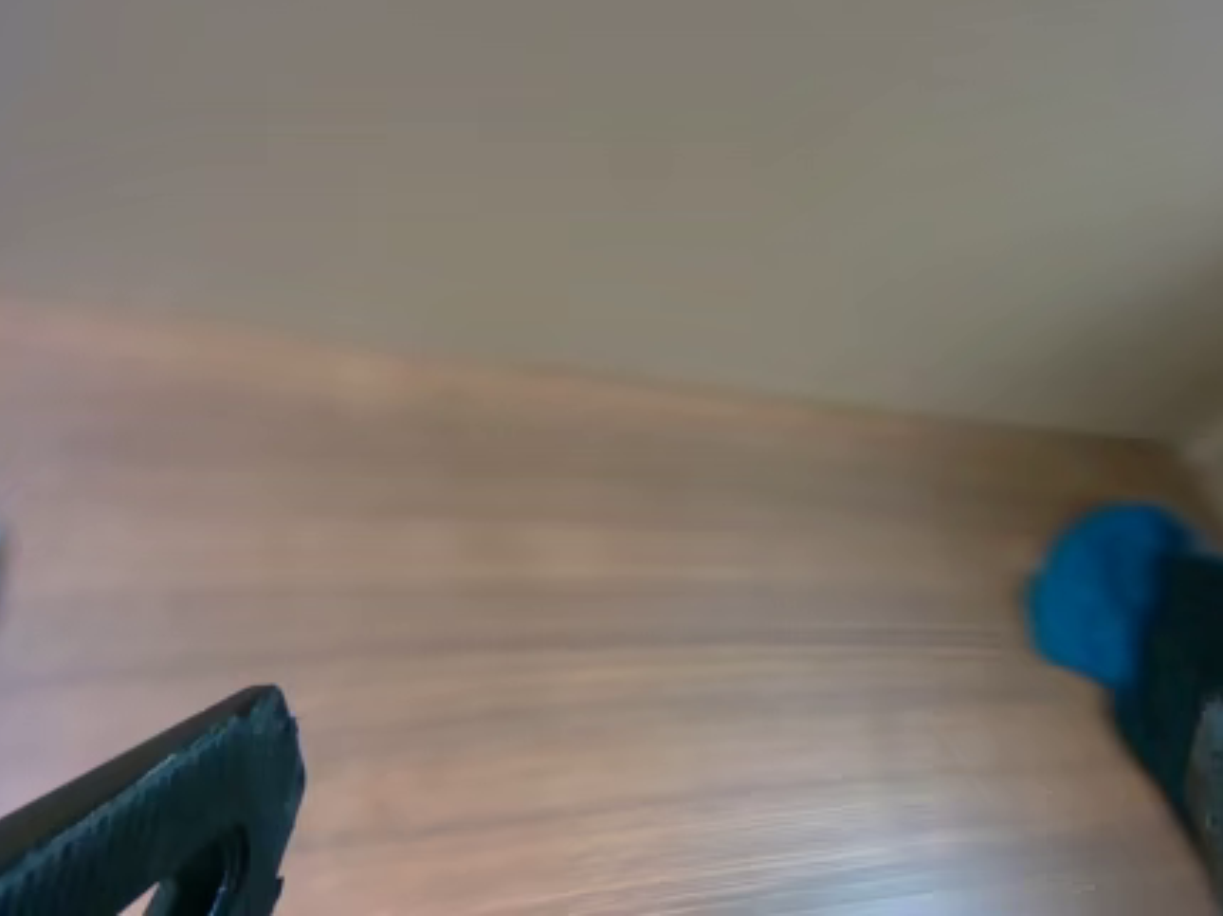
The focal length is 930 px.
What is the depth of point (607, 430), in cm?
70.7
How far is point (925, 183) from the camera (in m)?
0.625
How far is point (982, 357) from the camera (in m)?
0.826
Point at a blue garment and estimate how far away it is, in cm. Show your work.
Location: (1096, 587)
Endpoints: (1048, 557), (1151, 606)
Apparent size = √((1151 − 1048)² + (606 − 557)²) = 114 px
Actual size ≈ 10.2 cm
Distance from the camera = focal length × actual size / apparent size = 930 × 10.2 / 114 = 83.2 cm
